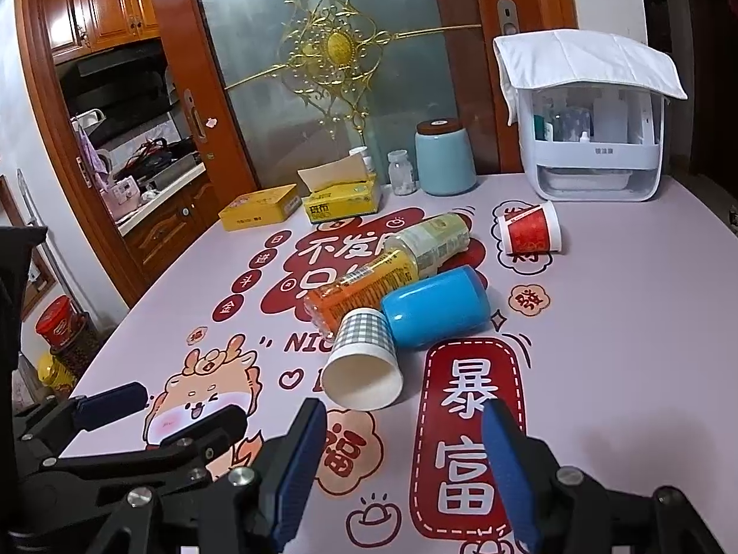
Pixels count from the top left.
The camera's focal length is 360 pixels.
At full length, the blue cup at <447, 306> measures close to 10.1 centimetres.
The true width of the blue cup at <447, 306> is 6.4 centimetres.
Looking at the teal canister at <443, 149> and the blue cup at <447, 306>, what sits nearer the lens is the blue cup.
